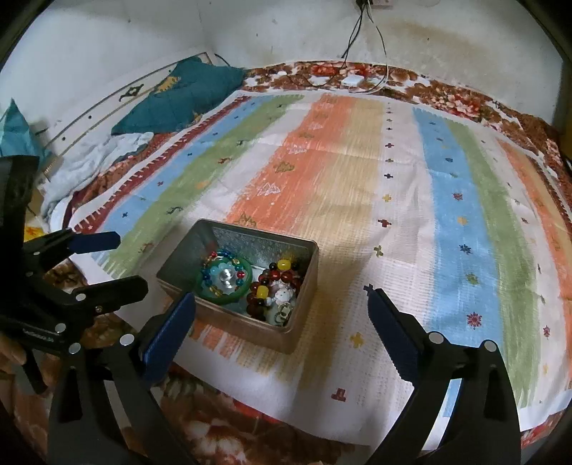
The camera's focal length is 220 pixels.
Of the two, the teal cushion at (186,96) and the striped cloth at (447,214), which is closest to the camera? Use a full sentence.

Between the teal cushion at (186,96) and the striped cloth at (447,214), the one closer to the camera is the striped cloth.

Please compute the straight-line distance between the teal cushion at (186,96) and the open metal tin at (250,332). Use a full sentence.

As the crow flies, the teal cushion at (186,96) to the open metal tin at (250,332) is 33.8 inches.

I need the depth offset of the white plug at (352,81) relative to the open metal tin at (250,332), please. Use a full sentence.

The white plug at (352,81) is more remote from the camera than the open metal tin at (250,332) by 22.1 inches.

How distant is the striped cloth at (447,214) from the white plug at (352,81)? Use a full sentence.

The segment joining the white plug at (352,81) and the striped cloth at (447,214) has a length of 30.2 inches.

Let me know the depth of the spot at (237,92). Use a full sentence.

The range from the camera to the spot at (237,92) is 31.7 inches.

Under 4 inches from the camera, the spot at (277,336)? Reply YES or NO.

NO

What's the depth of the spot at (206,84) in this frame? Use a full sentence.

The camera is separated from the spot at (206,84) by 29.3 inches.

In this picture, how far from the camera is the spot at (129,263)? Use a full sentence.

Measured from the camera, the spot at (129,263) is 11.3 inches away.

